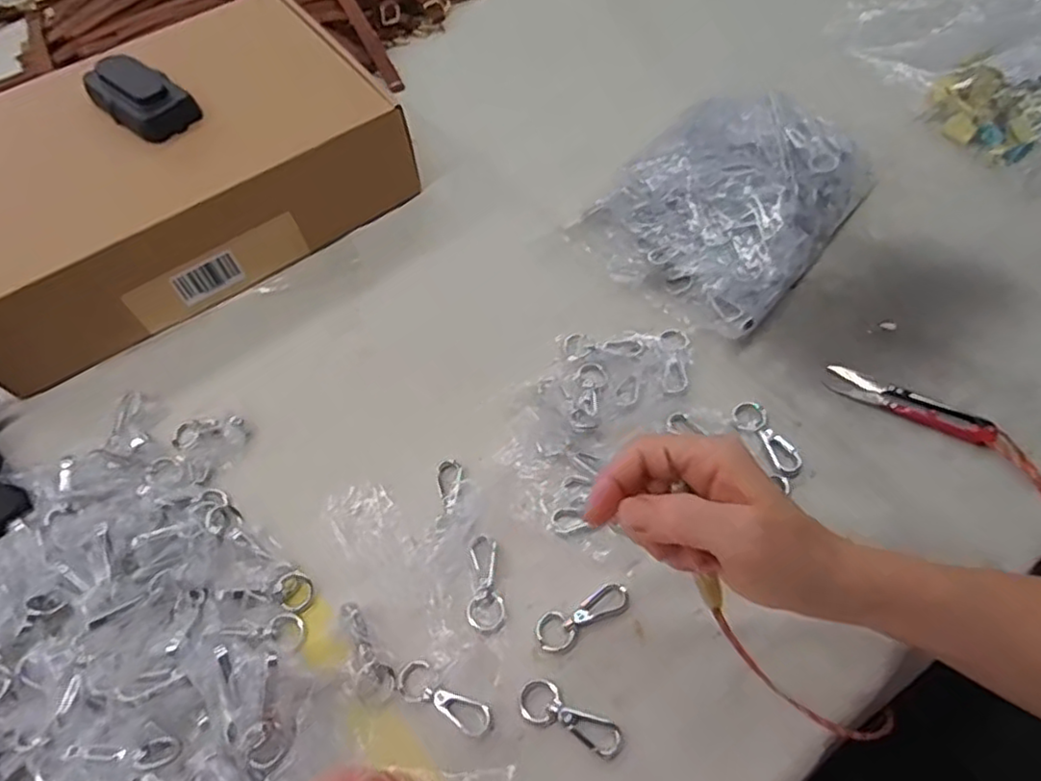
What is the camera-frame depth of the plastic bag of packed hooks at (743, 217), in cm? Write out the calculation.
Edge pixels: (788, 97), (626, 283)
True span parallel to the image plane ≈ 20.2 cm
Apparent span = √((788 - 626)² + (283 - 97)²) = 247 px
Focal length ≈ 660 px
Distance = focal length × true span / apparent span = 660 × 20.2 / 247 = 54.0 cm
